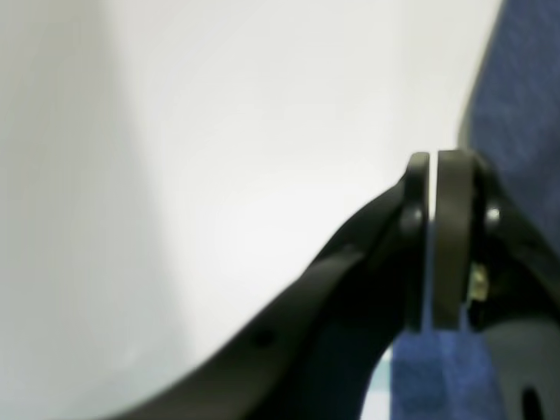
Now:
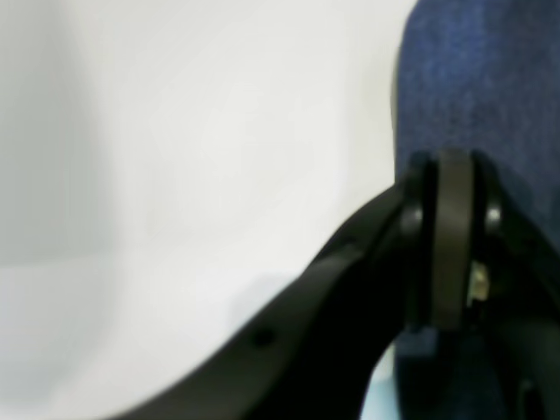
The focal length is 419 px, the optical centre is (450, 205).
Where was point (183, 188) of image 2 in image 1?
hidden
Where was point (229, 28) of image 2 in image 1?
[254, 268]
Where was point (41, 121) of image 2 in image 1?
[121, 340]
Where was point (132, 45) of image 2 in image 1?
[186, 283]
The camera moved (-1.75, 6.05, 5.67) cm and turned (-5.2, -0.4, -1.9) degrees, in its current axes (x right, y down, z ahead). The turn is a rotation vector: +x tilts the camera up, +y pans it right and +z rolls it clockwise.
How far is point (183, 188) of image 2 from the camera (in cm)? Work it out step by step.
Match in image 1: hidden, so can't triangulate
Depth by eye ≈ 12.0 cm
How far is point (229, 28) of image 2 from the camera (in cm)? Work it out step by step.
Match in image 1: (254, 268)
Lens distortion: small
With the camera's turn undone = (254, 268) rotated by (5.2, 0.4, 1.9) degrees = (258, 223)
Disparity in y = 223 - 28 = 195 px
Pixels from centre = 223 - 205 = 18 px
Depth = (focal length × move down - pixels from centre × move ahead) / disparity = (419 × 6.05 - 18 × 5.67) / 195 = (2534.95 - 102.06) / 195 = 2432.89 / 195 = 12.5 cm
